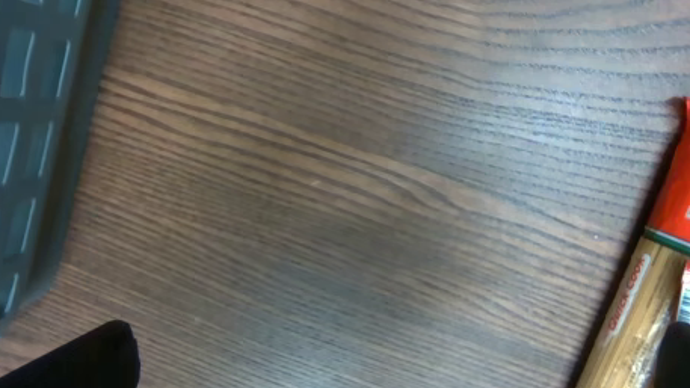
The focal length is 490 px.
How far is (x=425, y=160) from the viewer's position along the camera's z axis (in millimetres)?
249

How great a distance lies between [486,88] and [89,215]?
0.738 ft

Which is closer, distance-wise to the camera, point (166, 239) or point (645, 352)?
point (645, 352)

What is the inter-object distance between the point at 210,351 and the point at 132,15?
185 mm

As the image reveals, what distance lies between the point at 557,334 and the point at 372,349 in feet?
0.32

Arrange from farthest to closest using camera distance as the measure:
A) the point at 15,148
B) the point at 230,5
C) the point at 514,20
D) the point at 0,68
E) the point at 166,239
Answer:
the point at 166,239, the point at 230,5, the point at 514,20, the point at 15,148, the point at 0,68

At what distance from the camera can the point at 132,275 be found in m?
0.28

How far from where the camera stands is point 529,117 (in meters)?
0.24

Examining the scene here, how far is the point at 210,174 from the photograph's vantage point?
0.27 m

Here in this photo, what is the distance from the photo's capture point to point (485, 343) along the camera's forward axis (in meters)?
0.26

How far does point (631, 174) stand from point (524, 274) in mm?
74

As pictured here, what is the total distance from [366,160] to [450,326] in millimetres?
99

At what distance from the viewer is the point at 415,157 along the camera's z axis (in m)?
0.25

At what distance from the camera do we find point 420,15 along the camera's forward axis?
240 mm

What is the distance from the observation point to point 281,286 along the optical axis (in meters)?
0.27

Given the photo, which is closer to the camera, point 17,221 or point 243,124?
point 17,221

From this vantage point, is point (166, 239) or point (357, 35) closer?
point (357, 35)

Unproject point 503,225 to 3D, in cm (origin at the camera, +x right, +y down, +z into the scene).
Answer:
(8.2, 1.6, 24.7)

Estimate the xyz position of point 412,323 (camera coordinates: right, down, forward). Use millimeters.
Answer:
(37, 69, 262)

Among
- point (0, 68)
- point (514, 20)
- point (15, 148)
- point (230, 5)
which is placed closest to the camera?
point (0, 68)

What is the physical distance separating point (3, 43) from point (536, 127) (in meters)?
0.23

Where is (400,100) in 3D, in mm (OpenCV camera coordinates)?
(29, -48, 247)

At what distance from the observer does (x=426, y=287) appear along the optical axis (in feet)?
0.85
